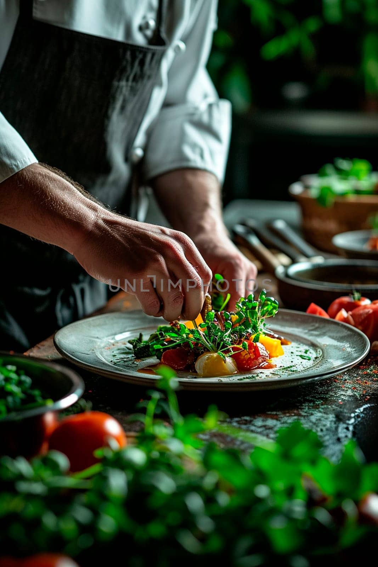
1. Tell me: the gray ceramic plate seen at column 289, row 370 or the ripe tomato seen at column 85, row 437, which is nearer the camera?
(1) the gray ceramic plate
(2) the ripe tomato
(2)
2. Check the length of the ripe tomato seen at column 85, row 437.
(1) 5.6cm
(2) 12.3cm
(1)
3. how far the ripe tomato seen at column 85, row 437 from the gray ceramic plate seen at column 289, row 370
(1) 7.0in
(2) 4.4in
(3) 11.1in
(3)
